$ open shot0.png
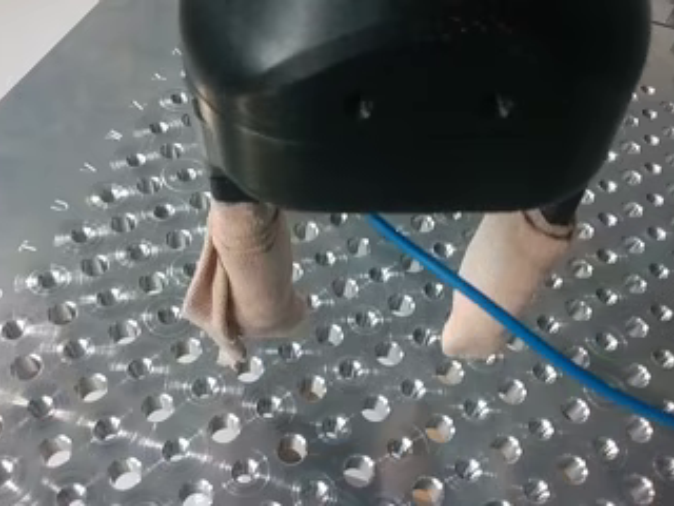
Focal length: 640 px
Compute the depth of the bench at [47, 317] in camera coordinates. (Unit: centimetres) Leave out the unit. 19.8
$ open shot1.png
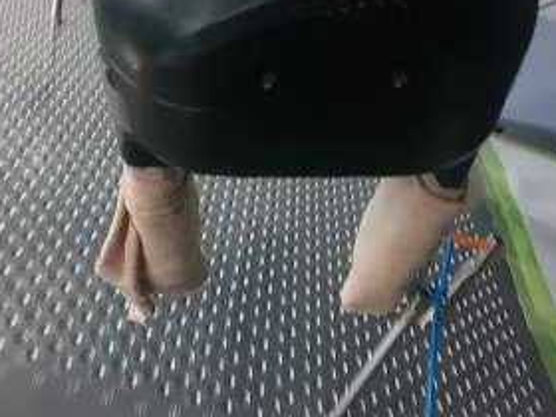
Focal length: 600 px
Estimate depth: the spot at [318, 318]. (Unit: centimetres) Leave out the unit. 45.7
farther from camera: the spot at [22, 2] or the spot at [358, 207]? spot at [22, 2]
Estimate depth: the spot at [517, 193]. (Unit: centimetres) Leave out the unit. 78.3
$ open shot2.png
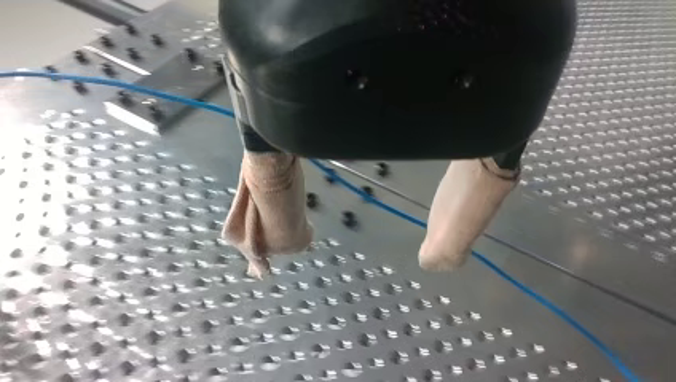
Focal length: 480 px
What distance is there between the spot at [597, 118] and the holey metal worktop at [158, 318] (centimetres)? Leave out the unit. 42.3
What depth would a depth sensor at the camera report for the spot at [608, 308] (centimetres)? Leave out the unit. 31.8
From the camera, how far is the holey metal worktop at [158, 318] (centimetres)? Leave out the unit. 27.1
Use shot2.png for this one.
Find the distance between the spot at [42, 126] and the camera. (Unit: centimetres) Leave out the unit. 35.6
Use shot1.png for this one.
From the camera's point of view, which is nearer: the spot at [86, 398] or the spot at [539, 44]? spot at [86, 398]
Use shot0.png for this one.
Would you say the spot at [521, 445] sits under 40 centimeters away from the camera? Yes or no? Yes
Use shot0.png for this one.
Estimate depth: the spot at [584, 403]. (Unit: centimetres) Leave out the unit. 20.1
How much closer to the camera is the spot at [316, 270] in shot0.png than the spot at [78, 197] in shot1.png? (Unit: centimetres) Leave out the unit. 25.1
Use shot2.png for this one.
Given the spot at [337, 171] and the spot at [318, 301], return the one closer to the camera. spot at [318, 301]
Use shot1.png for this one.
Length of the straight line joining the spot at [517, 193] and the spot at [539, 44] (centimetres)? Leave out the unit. 55.4
